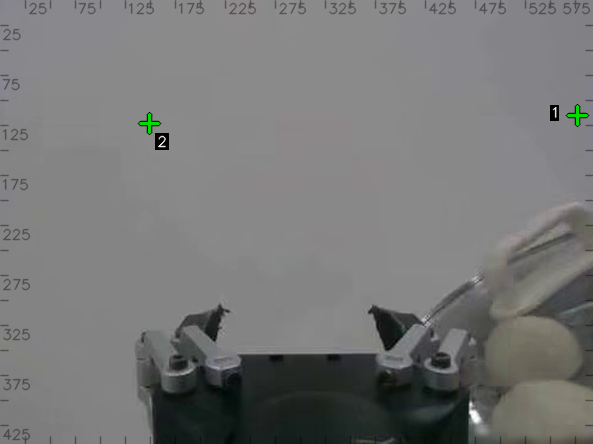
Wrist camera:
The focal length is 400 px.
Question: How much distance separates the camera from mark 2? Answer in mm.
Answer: 527mm

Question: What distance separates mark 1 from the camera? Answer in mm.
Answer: 658mm

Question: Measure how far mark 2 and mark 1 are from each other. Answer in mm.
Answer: 666mm

